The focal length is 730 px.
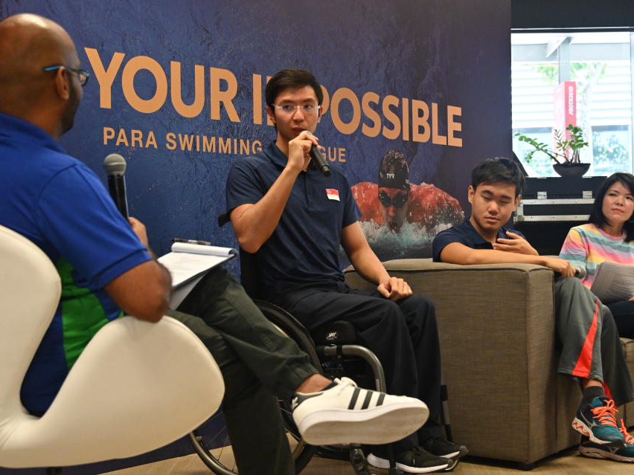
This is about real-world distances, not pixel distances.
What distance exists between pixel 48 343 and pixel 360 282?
171 cm

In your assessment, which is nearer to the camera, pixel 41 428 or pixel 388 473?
pixel 41 428

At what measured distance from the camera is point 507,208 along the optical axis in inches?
114

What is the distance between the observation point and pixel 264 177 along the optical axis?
2461 mm

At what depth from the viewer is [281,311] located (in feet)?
7.32

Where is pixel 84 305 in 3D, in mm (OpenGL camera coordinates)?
(-443, -131, -1393)

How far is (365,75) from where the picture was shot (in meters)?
3.63

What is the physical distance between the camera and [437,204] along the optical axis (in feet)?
13.0

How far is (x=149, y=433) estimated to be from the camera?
55.6 inches

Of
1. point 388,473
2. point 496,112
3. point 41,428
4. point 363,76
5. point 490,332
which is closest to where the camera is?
point 41,428

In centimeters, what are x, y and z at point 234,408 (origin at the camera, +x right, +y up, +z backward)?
(-21, -43, -183)

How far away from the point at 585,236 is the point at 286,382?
2155 millimetres

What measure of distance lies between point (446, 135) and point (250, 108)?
1419 mm

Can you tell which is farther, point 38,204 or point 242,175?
point 242,175

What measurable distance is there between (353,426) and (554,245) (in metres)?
4.15

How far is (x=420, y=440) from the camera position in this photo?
7.89 ft

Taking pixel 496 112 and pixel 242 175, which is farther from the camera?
pixel 496 112

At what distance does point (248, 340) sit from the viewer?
173cm

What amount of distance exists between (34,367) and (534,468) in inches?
74.3

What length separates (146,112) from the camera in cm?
274

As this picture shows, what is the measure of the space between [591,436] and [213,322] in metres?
1.65

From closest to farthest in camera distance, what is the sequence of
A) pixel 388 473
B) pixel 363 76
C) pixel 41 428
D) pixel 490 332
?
pixel 41 428 < pixel 388 473 < pixel 490 332 < pixel 363 76

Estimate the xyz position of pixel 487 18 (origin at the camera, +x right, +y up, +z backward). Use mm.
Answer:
(1008, 1302, -4287)
